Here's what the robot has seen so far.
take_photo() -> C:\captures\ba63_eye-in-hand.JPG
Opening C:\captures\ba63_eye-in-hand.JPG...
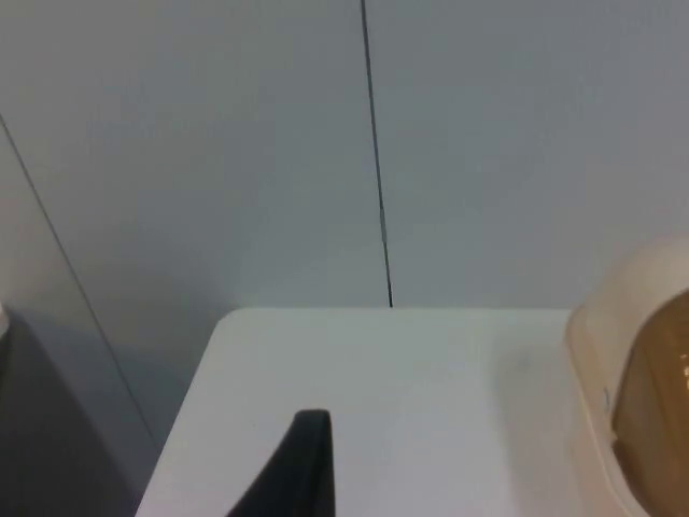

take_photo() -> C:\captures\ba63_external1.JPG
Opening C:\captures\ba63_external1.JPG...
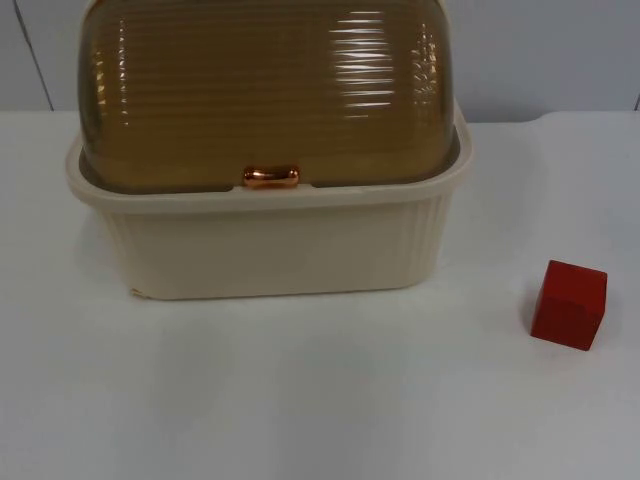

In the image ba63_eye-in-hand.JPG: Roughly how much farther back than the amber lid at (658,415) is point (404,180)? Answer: About 24.8 centimetres.
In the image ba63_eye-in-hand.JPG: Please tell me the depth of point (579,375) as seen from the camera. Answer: Looks like 51.5 centimetres.
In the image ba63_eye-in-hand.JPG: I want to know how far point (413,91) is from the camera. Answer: About 61.0 centimetres.
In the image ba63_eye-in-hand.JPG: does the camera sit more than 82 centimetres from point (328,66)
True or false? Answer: False
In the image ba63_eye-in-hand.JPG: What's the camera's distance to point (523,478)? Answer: 58.9 centimetres.
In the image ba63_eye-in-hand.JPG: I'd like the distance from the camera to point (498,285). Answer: That's 74.9 centimetres.
